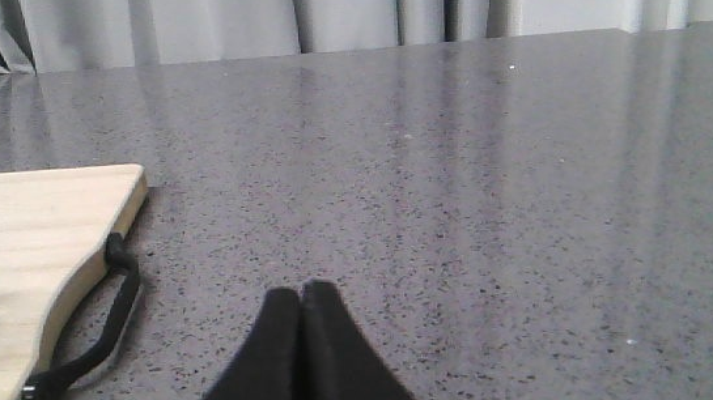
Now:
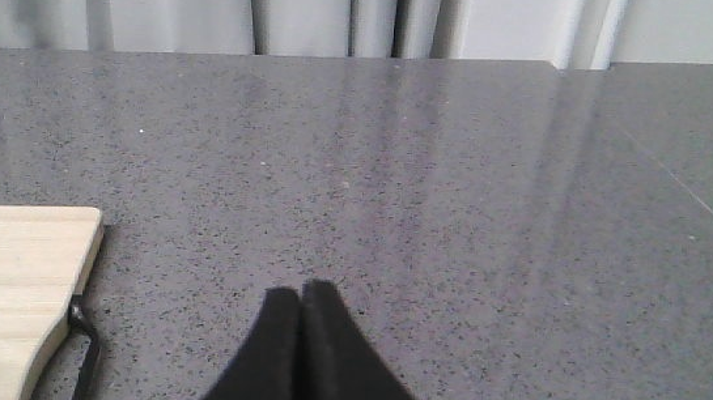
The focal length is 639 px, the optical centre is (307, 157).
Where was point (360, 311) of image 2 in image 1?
[438, 235]
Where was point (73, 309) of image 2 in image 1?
[111, 246]
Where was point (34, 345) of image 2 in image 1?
[65, 274]
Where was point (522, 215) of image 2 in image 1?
[617, 143]
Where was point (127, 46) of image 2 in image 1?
[173, 58]
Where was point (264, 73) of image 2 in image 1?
[313, 65]
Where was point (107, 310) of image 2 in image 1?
[151, 253]
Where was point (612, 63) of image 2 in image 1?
[690, 22]
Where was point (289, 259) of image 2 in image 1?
[351, 199]
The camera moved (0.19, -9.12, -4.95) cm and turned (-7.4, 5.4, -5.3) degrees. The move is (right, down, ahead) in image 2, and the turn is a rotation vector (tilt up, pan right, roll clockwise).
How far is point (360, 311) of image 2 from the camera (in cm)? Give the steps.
Same point in image 1: (438, 235)
Lens distortion: small
With the camera's turn undone = (438, 235) rotated by (7.4, -5.4, 5.3) degrees = (372, 160)
Disparity in y = 160 - 311 = -151 px
Pixels from centre = 160 - 157 = 3 px
Depth = (focal length × move down - pixels from centre × move ahead) / disparity = (639 × (-9.12) - 3 × (-4.95)) / (-151) = (-5827.68 - (-14.85)) / (-151) = -5812.83 / (-151) = 38.5 cm
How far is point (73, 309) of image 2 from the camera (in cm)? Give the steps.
Same point in image 1: (111, 246)
Lens distortion: small
With the camera's turn undone = (111, 246) rotated by (7.4, -5.4, 5.3) degrees = (41, 143)
Disparity in y = 143 - 309 = -166 px
Pixels from centre = 143 - 157 = -14 px
Depth = (focal length × move down - pixels from centre × move ahead) / disparity = (639 × (-9.12) - (-14) × (-4.95)) / (-166) = (-5827.68 - 69.3) / (-166) = -5896.98 / (-166) = 35.5 cm
